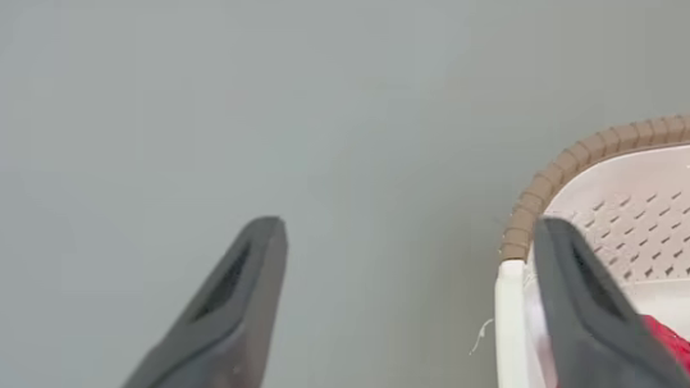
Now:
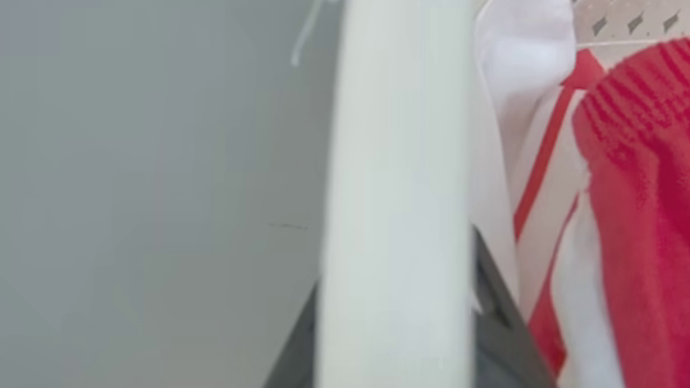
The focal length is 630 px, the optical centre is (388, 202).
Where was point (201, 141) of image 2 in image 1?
[363, 317]
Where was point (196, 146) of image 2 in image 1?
[358, 321]
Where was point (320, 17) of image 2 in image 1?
[461, 222]
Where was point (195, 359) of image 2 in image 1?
out of view
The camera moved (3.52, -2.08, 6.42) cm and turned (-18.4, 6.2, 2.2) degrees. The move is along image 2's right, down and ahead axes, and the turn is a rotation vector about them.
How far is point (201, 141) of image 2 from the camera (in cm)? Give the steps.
In image 1: (363, 317)
Lens distortion: small
Corrected for the turn = (363, 317) rotated by (18.4, -6.2, -2.2) degrees = (295, 115)
Shift in x = 295 - 201 = 94 px
Pixels from centre = 295 - 388 = -93 px
Depth = (focal length * move right - pixels from centre * move ahead) / shift = (630 * 3.52 - (-93) * 6.42) / 94 = (2217.6 - (-597.06)) / 94 = 2814.66 / 94 = 29.9 cm
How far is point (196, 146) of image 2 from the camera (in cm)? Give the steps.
In image 1: (358, 321)
Lens distortion: small
Corrected for the turn = (358, 321) rotated by (18.4, -6.2, -2.2) degrees = (290, 119)
Shift in x = 290 - 196 = 94 px
Pixels from centre = 290 - 388 = -98 px
Depth = (focal length * move right - pixels from centre * move ahead) / shift = (630 * 3.52 - (-98) * 6.42) / 94 = (2217.6 - (-629.16)) / 94 = 2846.76 / 94 = 30.3 cm
